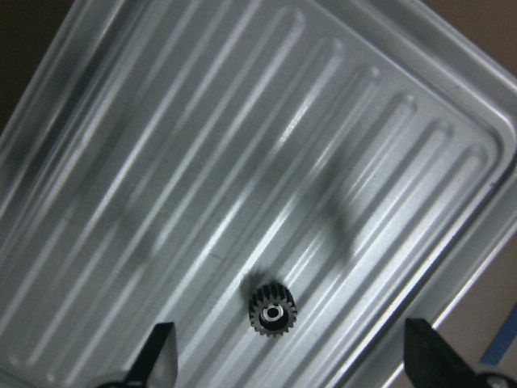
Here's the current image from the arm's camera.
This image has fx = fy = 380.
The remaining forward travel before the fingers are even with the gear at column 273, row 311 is 1.1 cm.
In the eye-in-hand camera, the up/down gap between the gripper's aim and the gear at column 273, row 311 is 0.3 cm up.
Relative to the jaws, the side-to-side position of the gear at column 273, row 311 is 0.6 cm left.
